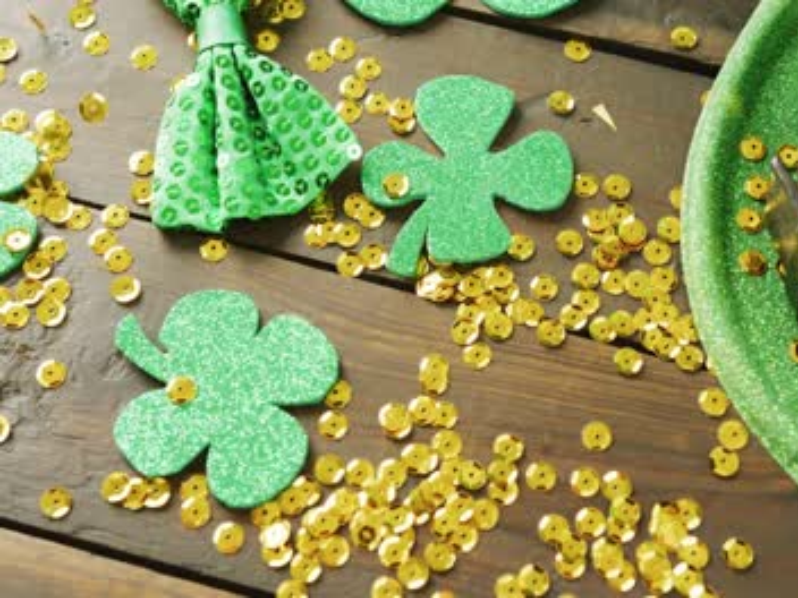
<question>How far off is the shamrock stem near (x=409, y=245) from the green glitter shamrock near (x=225, y=395) in mm?</question>
<answer>74 mm.</answer>
<question>Depth to the shamrock stem near (x=409, y=245), please. Measure in mm.</question>
<answer>566 mm.</answer>
<question>I'd like the distance from the camera to the green glitter shamrock near (x=225, y=395). Measure in mm.</question>
<answer>549 mm.</answer>
